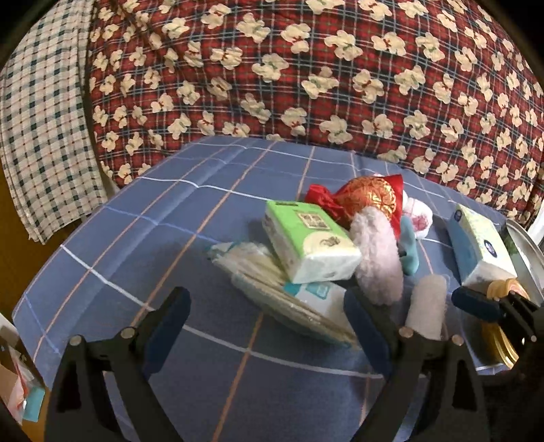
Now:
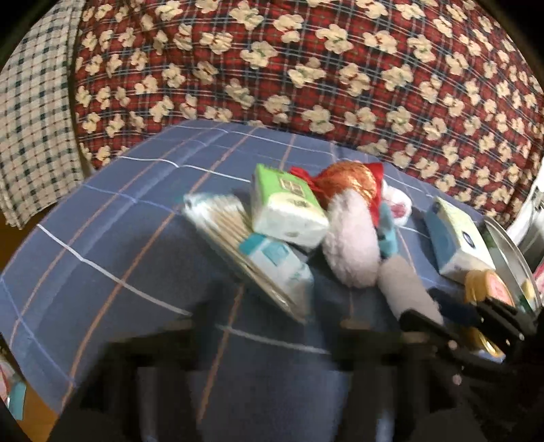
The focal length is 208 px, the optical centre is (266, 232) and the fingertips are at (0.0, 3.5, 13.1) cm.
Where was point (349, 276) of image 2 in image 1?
[382, 295]
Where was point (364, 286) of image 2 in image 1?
[393, 302]
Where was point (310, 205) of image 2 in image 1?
[339, 238]
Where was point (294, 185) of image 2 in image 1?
[314, 217]
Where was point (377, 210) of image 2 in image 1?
[398, 225]
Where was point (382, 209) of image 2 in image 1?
[403, 223]
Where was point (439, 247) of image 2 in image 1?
[462, 258]
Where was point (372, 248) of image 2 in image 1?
[398, 266]
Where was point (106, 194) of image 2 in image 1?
[127, 217]
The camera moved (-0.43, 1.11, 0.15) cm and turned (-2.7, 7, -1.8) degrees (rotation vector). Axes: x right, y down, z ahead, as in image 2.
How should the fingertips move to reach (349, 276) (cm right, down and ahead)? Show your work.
In image 1: (382, 295)
Lens distortion: too large to triangulate
Estimated depth: about 15.1 cm
Right of the camera: about 6.5 cm
Down from the camera: about 3.5 cm
From the fingertips = (right, down, depth) - fingertips = (6.5, 3.5, 15.1) - (0.0, 3.5, 13.1) = (6.5, 0.0, 2.0) cm
If I closed now, would that point be between the fingertips? no
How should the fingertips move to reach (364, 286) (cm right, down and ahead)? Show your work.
In image 1: (393, 302)
Lens distortion: too large to triangulate
Estimated depth: about 16.1 cm
Right of the camera: about 8.5 cm
Down from the camera: about 4.6 cm
From the fingertips = (right, down, depth) - fingertips = (8.5, 4.6, 16.1) - (0.0, 3.5, 13.1) = (8.5, 1.1, 3.0) cm
If I closed now, would that point be between the fingertips? no
